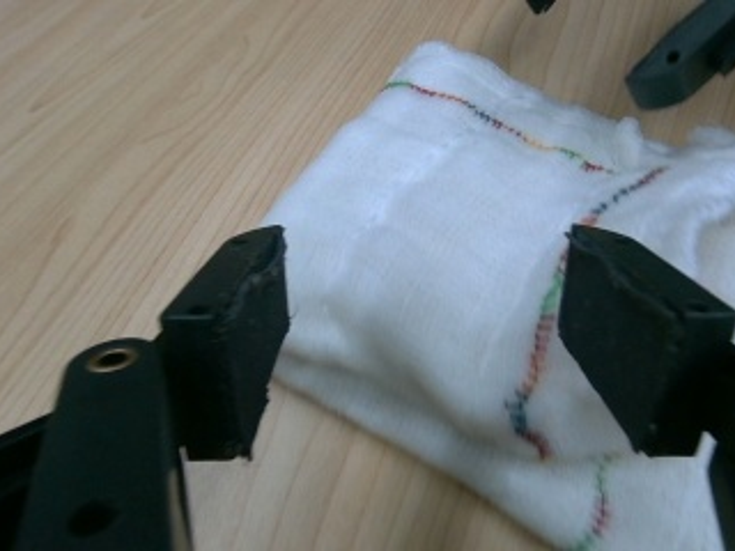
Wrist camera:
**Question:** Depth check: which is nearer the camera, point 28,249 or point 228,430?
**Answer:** point 228,430

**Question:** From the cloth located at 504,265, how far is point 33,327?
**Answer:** 15 cm

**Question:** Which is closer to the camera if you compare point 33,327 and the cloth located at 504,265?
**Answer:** the cloth located at 504,265

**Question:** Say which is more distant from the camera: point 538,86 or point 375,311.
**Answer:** point 538,86

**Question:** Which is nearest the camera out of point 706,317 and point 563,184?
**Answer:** point 706,317

